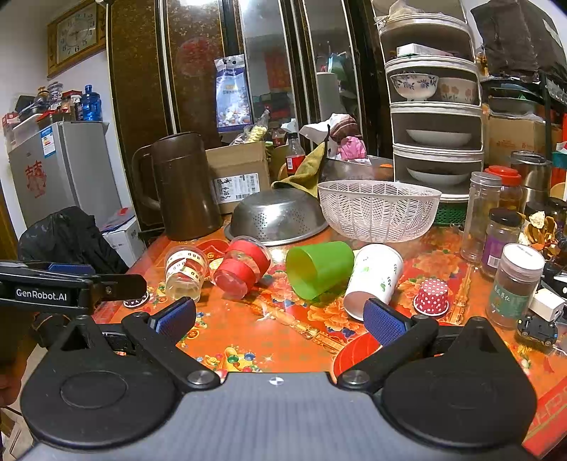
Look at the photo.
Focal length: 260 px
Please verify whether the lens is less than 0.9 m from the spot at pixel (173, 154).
Yes.
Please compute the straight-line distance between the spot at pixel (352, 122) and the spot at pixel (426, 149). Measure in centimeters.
27 cm.
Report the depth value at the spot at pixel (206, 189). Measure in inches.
25 in.
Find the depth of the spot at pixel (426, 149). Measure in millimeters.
467 mm.
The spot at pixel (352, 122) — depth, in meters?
0.68 m.
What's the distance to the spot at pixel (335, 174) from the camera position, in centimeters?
72 cm.
